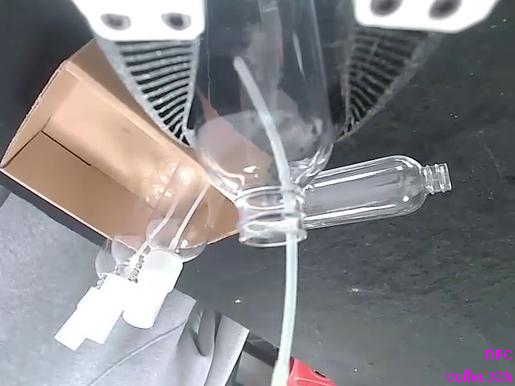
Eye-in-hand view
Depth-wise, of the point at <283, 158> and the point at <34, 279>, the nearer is the point at <283, 158>.
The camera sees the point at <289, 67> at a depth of 112 millimeters.
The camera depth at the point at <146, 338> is 615 millimeters.
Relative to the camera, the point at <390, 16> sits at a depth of 77 millimeters.
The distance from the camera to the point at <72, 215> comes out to 301 millimeters.
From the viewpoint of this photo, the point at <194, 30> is 80 millimeters away.
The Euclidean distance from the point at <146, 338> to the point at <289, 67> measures 609 millimeters.
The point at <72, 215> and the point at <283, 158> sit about 250 millimeters from each other.
